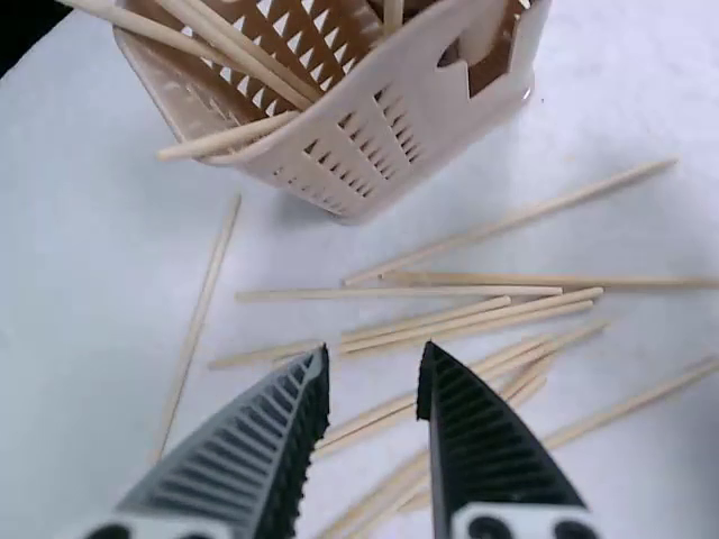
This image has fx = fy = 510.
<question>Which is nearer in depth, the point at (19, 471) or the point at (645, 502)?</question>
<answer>point at (645, 502)</answer>
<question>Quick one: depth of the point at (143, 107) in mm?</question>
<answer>364</answer>
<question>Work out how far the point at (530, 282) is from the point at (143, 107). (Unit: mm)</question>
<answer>291</answer>
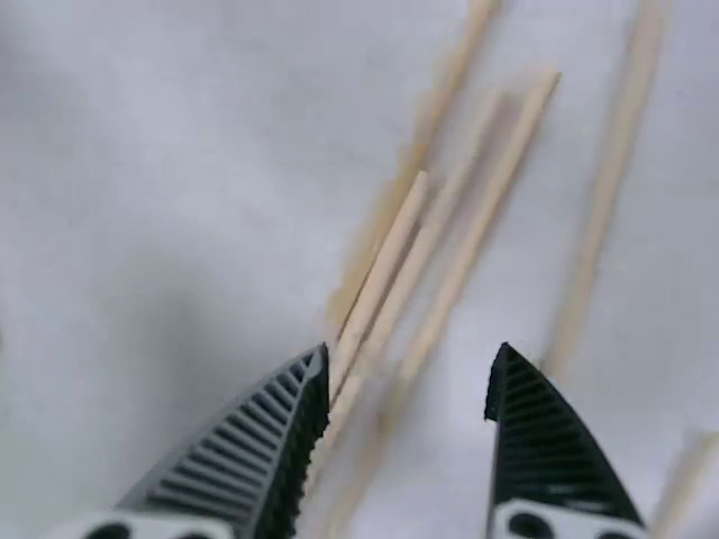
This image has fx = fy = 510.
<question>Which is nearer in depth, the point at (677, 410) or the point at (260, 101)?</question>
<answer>point at (260, 101)</answer>
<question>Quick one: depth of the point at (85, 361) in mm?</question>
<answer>169</answer>
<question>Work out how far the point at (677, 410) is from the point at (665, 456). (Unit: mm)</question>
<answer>20</answer>
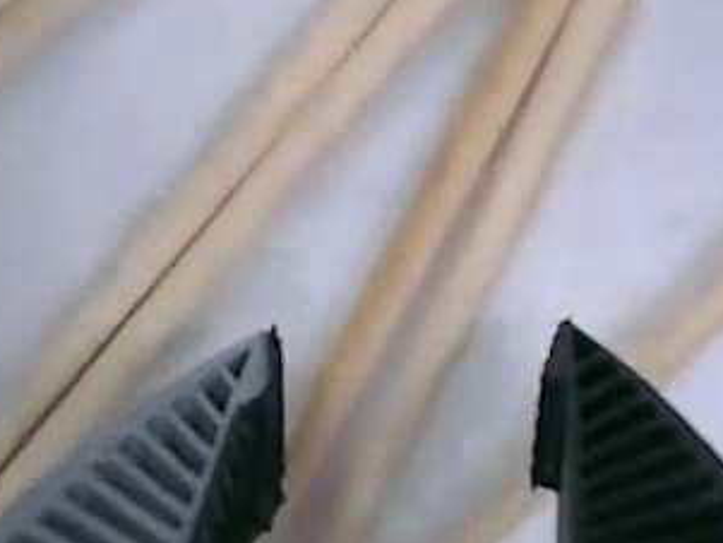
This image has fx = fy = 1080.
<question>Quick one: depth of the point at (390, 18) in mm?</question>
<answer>138</answer>
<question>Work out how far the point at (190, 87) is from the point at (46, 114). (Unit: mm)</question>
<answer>21</answer>
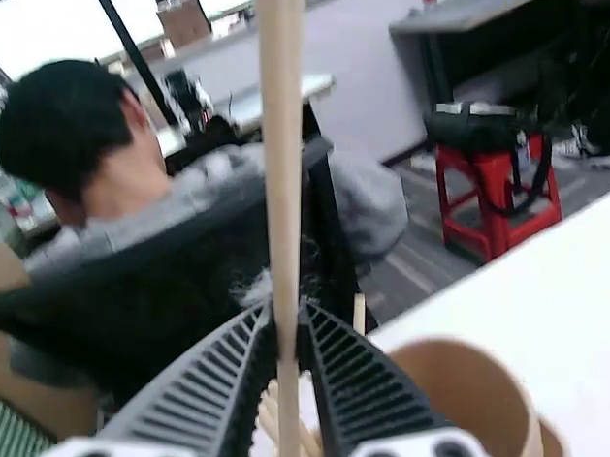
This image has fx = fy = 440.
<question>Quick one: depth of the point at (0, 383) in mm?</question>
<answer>933</answer>
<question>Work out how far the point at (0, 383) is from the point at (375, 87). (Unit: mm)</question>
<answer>1931</answer>
